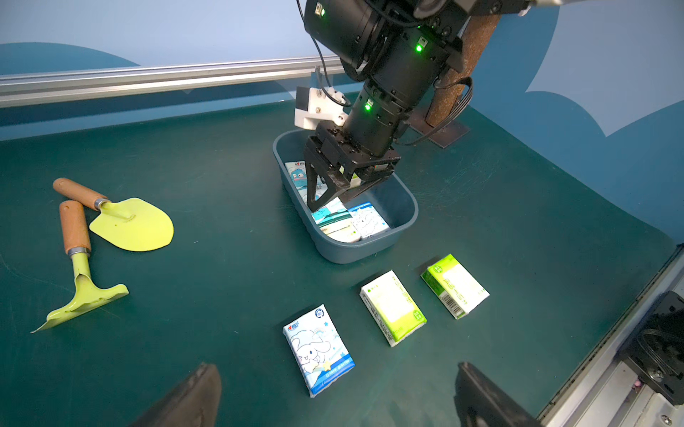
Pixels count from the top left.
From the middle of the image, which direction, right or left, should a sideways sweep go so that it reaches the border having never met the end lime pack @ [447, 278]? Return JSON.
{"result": "left"}

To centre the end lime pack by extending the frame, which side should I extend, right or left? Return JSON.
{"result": "right"}

